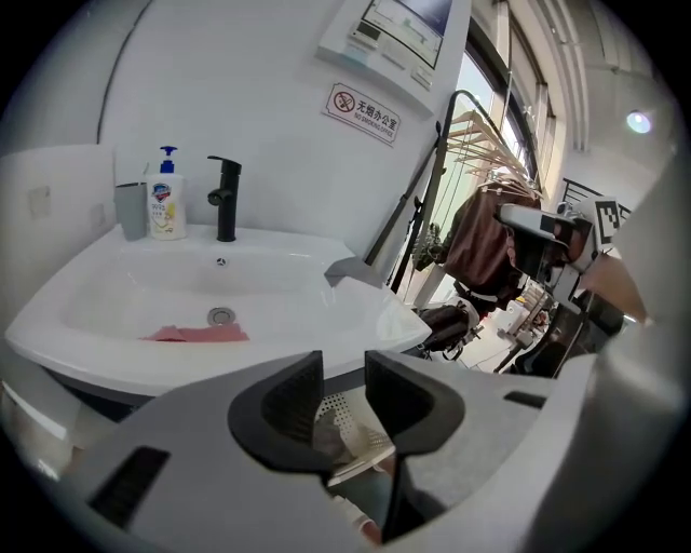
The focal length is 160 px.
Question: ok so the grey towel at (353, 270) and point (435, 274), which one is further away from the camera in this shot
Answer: Point (435, 274)

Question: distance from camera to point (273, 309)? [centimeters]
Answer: 36.5 centimeters

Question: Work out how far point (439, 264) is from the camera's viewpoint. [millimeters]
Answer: 1177 millimeters

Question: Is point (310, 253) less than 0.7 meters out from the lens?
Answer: Yes

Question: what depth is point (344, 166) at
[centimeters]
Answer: 45.0 centimeters

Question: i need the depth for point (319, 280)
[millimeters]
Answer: 401 millimeters

